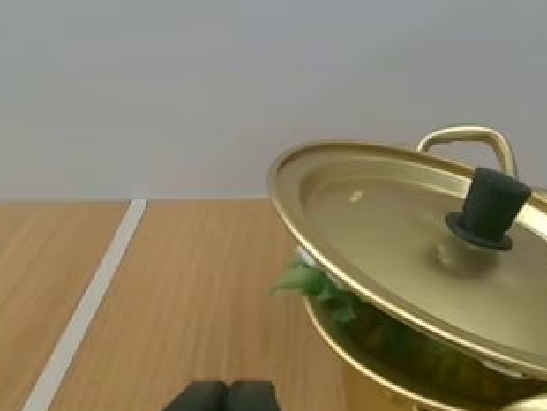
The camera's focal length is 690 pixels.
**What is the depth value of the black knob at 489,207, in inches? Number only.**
9.9

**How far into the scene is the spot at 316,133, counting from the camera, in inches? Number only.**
18.4

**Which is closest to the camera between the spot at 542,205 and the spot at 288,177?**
spot at 288,177

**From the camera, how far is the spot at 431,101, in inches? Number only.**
17.6

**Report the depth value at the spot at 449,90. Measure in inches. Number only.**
17.5

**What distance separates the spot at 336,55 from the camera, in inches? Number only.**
17.3

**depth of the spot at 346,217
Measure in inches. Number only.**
10.2

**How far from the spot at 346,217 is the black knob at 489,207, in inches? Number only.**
2.1

